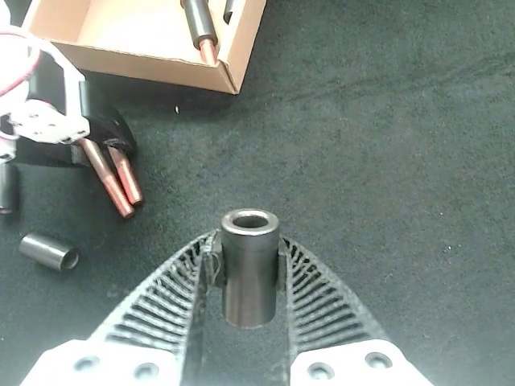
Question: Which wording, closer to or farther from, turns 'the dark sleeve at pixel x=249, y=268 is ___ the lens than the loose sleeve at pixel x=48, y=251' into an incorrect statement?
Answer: farther from

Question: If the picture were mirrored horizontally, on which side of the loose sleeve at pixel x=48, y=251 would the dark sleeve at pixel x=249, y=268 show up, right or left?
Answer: left

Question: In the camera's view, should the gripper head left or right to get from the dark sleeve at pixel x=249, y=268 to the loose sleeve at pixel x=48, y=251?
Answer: left

